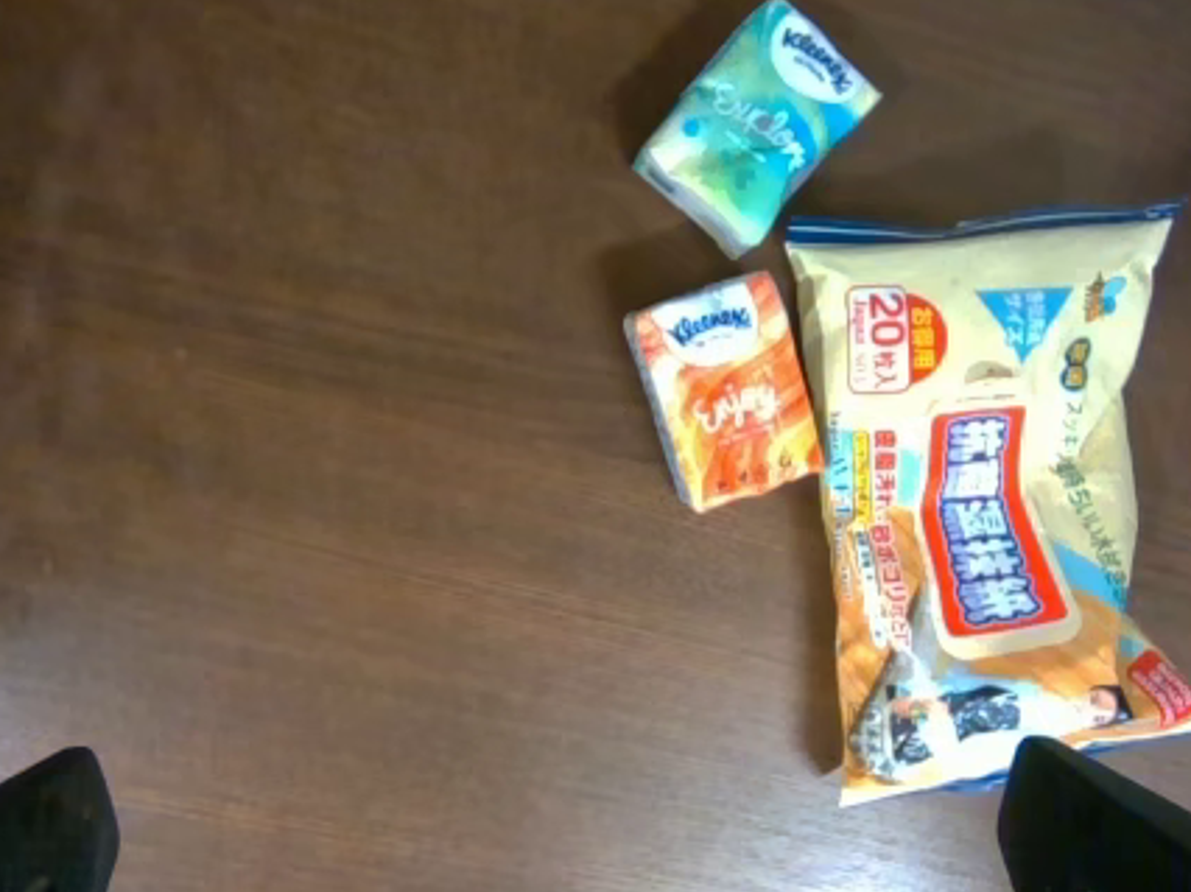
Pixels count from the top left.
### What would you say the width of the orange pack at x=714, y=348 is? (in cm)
5.3

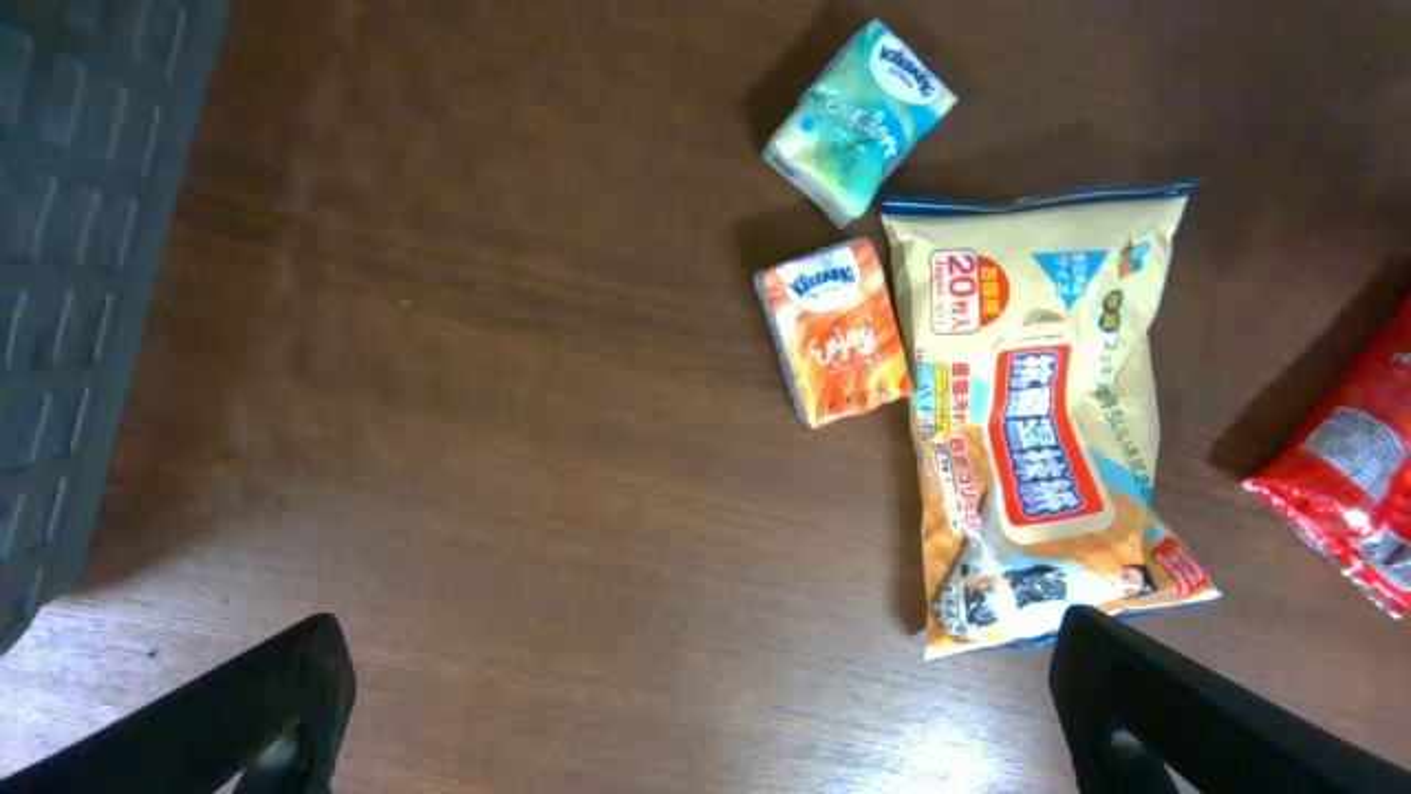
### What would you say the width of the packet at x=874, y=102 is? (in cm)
4.9

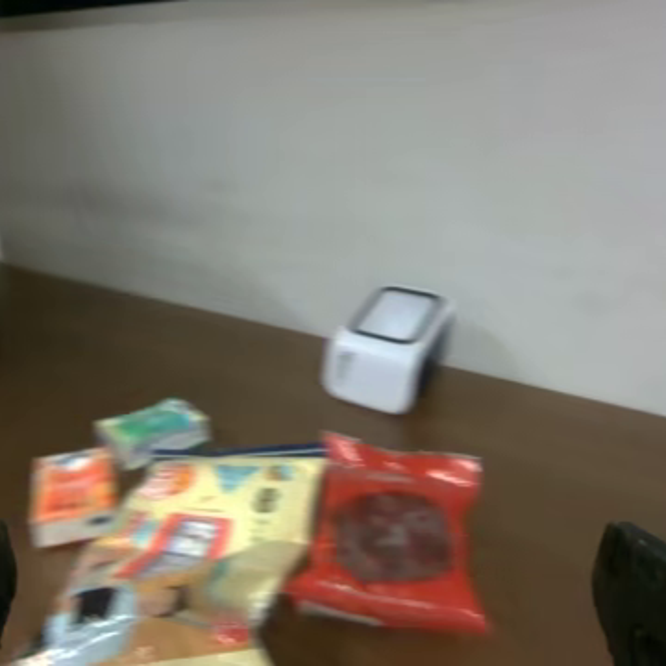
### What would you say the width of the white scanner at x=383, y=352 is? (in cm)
9.7

